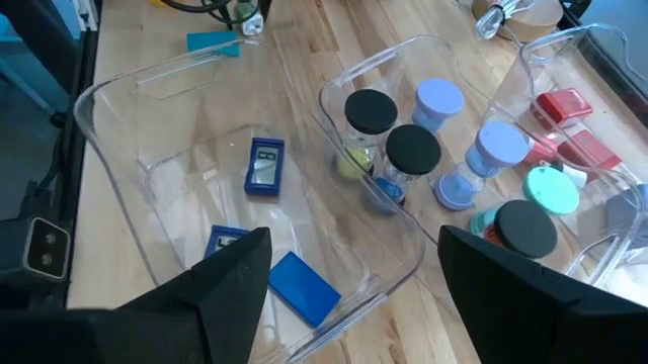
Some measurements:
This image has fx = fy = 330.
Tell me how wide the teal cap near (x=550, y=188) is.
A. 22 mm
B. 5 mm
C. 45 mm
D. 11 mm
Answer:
C
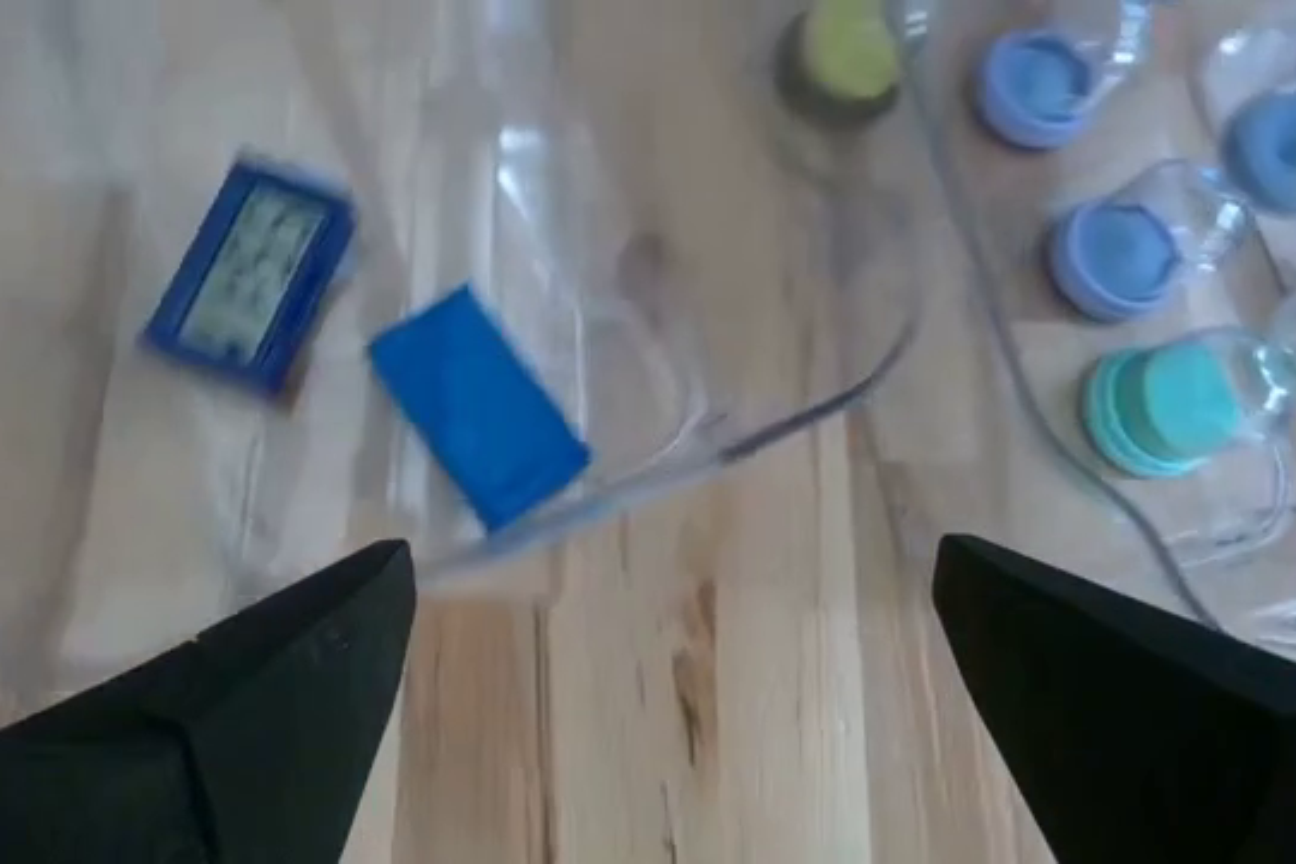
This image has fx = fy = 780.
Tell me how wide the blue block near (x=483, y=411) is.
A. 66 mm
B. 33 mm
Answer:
B
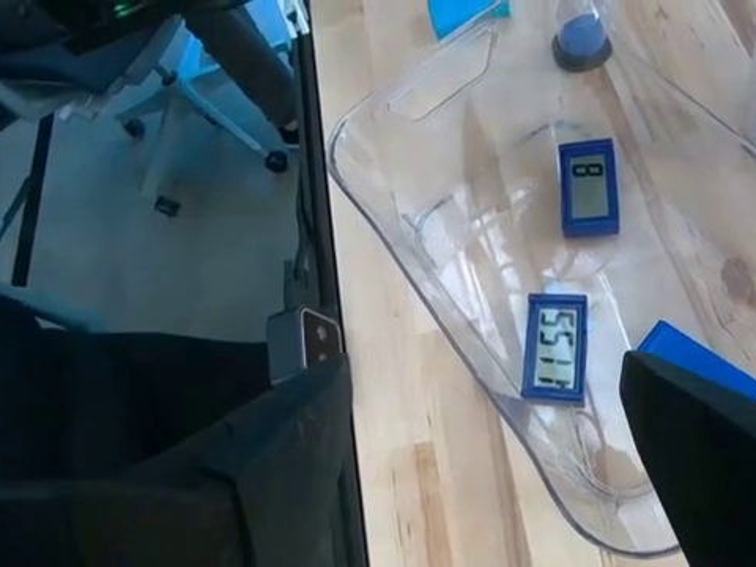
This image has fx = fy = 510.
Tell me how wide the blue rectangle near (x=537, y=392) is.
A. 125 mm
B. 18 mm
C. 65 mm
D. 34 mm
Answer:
D
